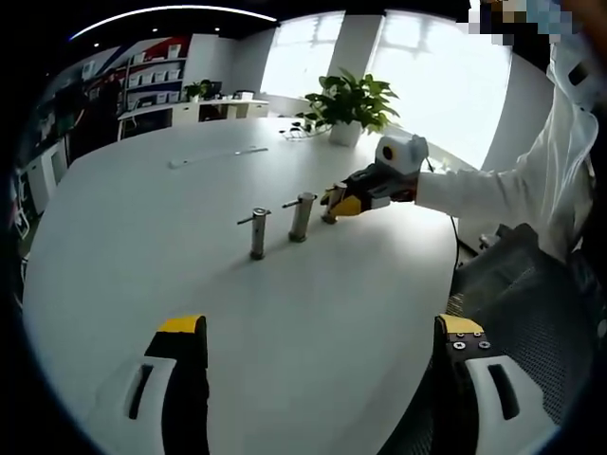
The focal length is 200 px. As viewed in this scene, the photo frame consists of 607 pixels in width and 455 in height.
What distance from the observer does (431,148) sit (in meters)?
1.951

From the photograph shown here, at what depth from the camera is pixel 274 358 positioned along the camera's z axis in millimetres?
145

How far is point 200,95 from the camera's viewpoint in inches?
87.29

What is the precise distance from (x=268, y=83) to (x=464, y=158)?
374.7cm

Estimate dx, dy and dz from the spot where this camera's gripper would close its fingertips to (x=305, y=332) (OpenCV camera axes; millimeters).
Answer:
(-13, 36, 58)

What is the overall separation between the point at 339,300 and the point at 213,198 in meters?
0.254

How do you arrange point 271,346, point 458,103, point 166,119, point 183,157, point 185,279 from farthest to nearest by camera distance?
1. point 166,119
2. point 458,103
3. point 183,157
4. point 185,279
5. point 271,346

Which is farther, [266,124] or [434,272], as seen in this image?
[266,124]

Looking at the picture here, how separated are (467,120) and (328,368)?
8.479ft

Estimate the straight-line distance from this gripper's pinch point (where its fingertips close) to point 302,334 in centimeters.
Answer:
6.9

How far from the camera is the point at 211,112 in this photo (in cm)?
283.5

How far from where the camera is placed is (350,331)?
0.183 metres

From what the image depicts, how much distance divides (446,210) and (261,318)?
0.348m

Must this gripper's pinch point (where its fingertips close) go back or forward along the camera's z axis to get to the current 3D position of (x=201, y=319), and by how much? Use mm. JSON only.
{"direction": "back", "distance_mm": 22}

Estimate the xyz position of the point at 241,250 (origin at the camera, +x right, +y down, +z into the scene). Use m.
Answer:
(-0.092, 0.023, 0.234)

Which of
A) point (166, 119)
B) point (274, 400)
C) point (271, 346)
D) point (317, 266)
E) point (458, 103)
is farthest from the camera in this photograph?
point (166, 119)

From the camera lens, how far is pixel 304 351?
6.20 inches

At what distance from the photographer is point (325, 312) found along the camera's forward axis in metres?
0.196

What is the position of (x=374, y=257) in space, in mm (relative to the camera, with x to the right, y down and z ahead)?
(83, 37, 281)

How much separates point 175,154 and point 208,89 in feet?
11.164

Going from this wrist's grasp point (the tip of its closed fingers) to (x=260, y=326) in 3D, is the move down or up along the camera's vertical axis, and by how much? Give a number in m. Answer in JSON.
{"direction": "down", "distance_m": 0.029}

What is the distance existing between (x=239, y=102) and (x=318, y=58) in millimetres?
1500

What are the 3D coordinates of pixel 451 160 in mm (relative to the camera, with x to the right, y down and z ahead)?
(1565, -820, 1837)

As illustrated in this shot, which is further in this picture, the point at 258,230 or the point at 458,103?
the point at 458,103

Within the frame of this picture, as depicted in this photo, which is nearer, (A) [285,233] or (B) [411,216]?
(A) [285,233]

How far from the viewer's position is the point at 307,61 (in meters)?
2.528

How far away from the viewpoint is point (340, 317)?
0.637 feet
